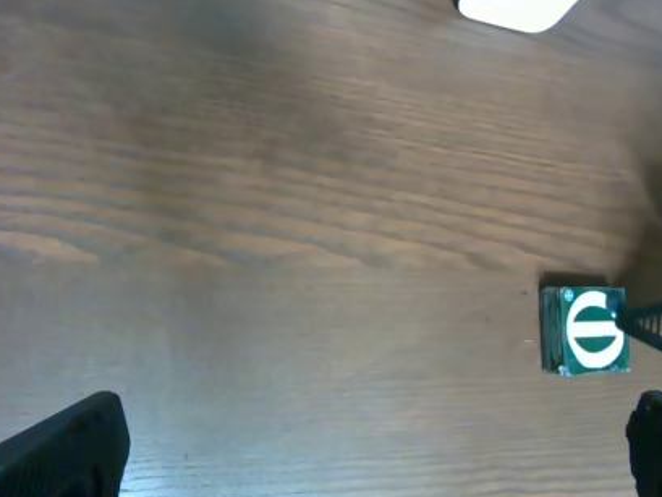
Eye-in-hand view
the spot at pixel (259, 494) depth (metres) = 0.32
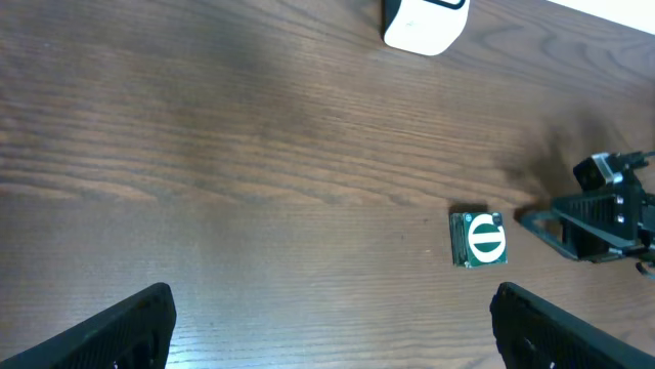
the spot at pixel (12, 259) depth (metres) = 0.26
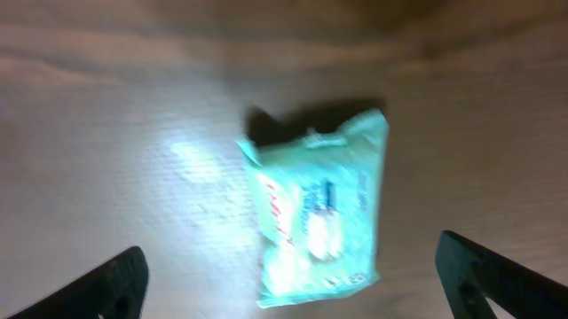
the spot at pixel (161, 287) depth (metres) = 0.21
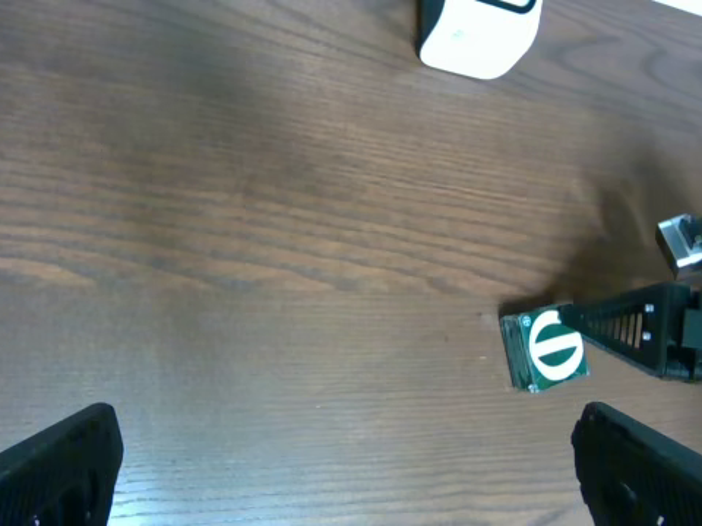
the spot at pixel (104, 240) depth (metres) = 0.30
